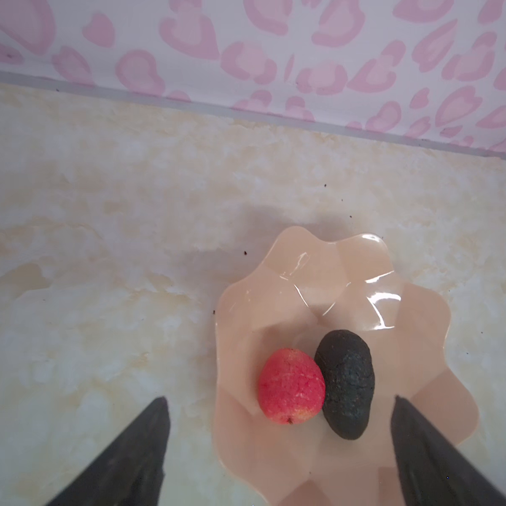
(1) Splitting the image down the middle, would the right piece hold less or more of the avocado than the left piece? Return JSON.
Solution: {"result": "more"}
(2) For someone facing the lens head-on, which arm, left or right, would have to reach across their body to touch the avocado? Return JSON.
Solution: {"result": "right"}
